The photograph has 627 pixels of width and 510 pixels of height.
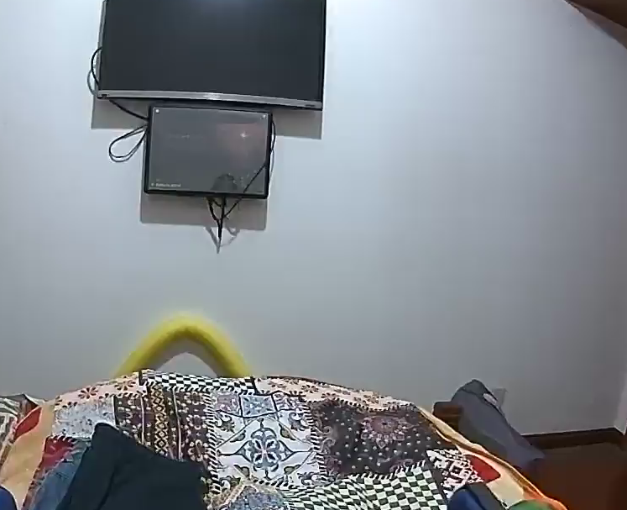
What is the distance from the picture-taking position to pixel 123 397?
0.880m

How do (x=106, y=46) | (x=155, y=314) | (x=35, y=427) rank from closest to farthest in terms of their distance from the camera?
(x=35, y=427) < (x=106, y=46) < (x=155, y=314)

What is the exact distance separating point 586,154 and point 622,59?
1.904 feet

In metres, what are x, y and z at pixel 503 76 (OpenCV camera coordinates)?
(0.759, -0.721, 1.865)

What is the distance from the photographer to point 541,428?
2116 mm

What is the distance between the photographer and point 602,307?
6.915 ft

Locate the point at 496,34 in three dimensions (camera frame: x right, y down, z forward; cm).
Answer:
(74.6, -89.4, 184.1)

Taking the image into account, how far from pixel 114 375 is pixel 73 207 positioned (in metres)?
0.593

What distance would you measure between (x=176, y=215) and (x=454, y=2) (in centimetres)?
133.1

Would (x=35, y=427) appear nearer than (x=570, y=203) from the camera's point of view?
Yes

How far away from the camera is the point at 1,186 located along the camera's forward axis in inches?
58.89

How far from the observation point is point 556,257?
2010mm

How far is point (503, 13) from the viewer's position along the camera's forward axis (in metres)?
1.841

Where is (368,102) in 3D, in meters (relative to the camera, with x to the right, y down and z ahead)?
(0.203, -0.534, 1.754)

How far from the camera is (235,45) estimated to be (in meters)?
1.570

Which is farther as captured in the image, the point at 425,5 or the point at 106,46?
the point at 425,5

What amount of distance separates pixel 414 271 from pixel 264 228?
1.853 ft

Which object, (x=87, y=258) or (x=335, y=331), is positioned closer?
(x=87, y=258)

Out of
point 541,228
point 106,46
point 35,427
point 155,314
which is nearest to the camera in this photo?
point 35,427

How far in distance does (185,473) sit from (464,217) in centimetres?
148.0

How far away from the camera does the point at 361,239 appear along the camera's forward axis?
1800 millimetres

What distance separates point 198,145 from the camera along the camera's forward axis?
1574mm

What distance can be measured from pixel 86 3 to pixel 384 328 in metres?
1.561
